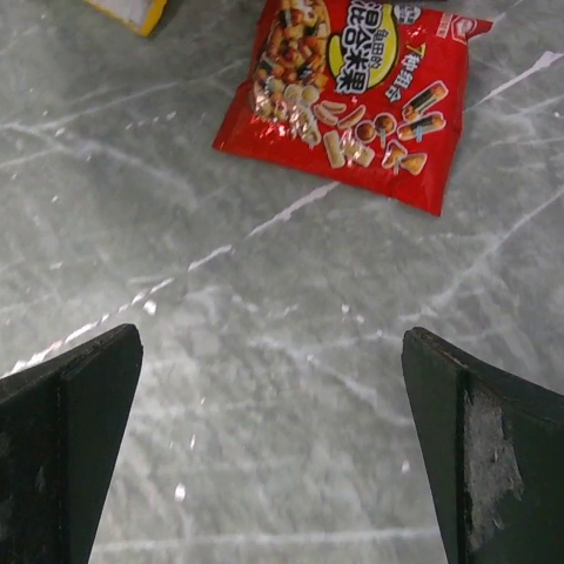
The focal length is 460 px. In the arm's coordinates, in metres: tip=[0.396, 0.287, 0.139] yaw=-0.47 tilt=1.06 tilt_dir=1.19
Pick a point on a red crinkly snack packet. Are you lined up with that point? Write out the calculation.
Red crinkly snack packet: at (351, 93)
Going straight down, the gripper lands at: (317, 343)
Gap right in the picture ≈ 0.023 m
Gap up in the picture ≈ 0.137 m
Picture right, in the arm's axes = (cos(yaw), sin(yaw)) = (cos(-0.47), sin(-0.47)) = (0.892, -0.453)
Picture up, in the arm's axes = (-sin(yaw), cos(yaw)) = (0.453, 0.892)
Move = gap right × picture right + gap up × picture up = 0.023 × (0.892, -0.453) + 0.137 × (0.453, 0.892) = (0.083, 0.112) m
Target = tip + move = (0.396, 0.287) + (0.083, 0.112) = (0.479, 0.399) m
Distance to move = √(0.083² + 0.112²) = 0.139 m
Lined up (within 0.02 m)? 0.139 ≥ 0.02, so no
